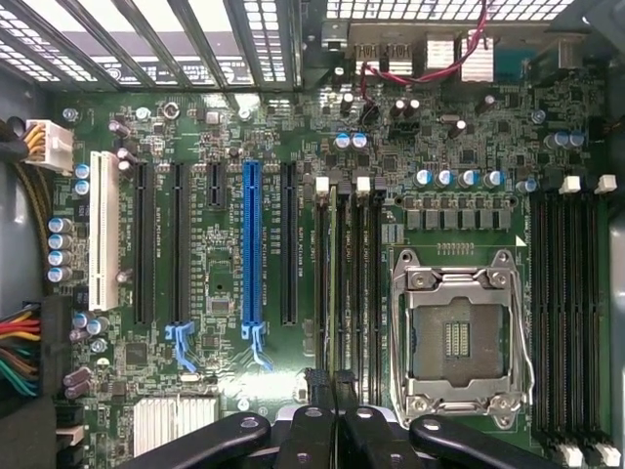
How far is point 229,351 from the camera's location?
0.22 meters

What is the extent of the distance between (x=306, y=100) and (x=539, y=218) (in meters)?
0.15

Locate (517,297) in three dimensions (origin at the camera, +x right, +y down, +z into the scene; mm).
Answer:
(118, 34, 219)

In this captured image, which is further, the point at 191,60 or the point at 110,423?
the point at 110,423

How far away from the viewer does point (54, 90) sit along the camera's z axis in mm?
219

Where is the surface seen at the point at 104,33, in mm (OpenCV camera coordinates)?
(-89, -88, 164)

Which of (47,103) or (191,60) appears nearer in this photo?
(191,60)

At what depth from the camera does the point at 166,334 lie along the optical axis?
20.7cm

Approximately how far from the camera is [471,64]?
0.641 feet

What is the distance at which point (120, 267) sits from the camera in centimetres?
22.0

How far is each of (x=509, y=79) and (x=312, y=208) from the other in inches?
5.48

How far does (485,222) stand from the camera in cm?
21.9

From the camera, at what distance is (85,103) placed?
0.22 meters

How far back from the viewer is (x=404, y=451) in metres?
0.08

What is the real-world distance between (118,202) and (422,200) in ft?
0.57

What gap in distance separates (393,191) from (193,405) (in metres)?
0.17

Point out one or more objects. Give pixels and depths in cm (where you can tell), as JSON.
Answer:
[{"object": "blue slot strip", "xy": [253, 244], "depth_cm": 21.6}, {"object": "ram", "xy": [332, 274]}, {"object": "processor socket", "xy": [457, 332], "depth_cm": 21.9}]

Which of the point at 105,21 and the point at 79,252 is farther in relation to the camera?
the point at 79,252
